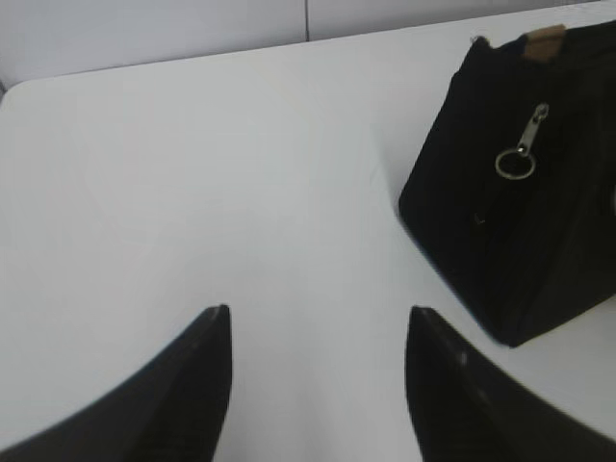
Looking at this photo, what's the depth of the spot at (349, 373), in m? 0.332 meters
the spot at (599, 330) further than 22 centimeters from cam yes
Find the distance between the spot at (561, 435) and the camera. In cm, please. 6.7 centimeters
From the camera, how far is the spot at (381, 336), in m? 0.347 meters
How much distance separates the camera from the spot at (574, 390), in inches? 12.6 inches
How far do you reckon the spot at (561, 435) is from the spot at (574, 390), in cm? 30.3 centimeters
